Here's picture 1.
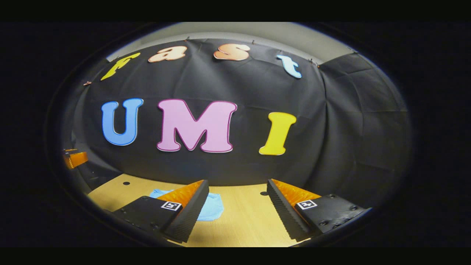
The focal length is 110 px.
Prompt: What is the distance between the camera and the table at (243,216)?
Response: Approximately 37.2 centimetres.

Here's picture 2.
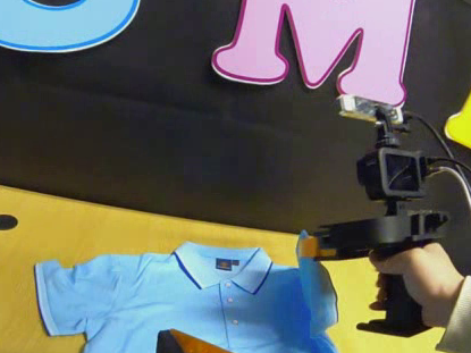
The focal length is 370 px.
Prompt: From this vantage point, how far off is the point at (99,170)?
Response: Approximately 61.5 centimetres.

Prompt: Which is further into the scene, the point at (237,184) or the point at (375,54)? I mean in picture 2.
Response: The point at (237,184).

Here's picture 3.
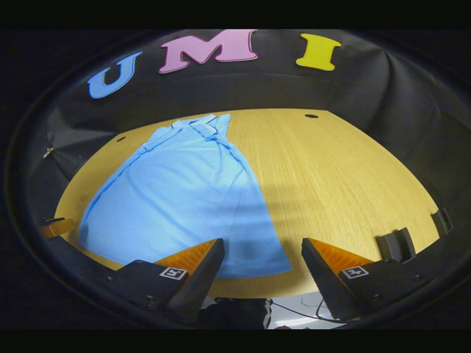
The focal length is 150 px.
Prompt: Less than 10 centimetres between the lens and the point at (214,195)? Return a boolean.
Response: False

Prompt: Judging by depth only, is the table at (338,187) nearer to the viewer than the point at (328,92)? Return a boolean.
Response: True

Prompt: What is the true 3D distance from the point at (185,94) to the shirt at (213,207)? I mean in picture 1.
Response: Approximately 59.5 centimetres.

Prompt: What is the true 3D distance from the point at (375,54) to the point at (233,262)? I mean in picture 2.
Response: Approximately 45.2 centimetres.

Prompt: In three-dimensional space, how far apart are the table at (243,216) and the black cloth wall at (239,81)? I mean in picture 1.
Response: Approximately 68.6 centimetres.

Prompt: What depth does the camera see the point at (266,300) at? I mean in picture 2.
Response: Approximately 53.1 centimetres.

